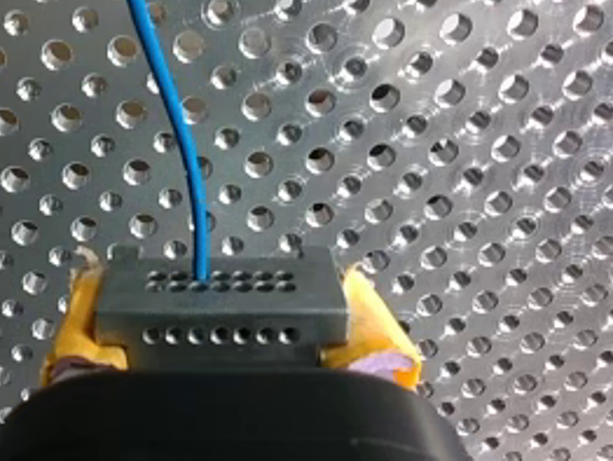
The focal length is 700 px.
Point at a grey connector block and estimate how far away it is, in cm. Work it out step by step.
Position in the image: (256, 319)
Edges: (97, 308), (345, 308)
Size in pixels = 345 - 97 = 248 px
Real size ~ 4.2 cm
Depth = focal length * real size / size in pixels = 700 * 4.2 / 248 = 11.9 cm
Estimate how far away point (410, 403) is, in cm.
8.1
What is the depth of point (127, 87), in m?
0.22
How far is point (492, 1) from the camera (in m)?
0.21
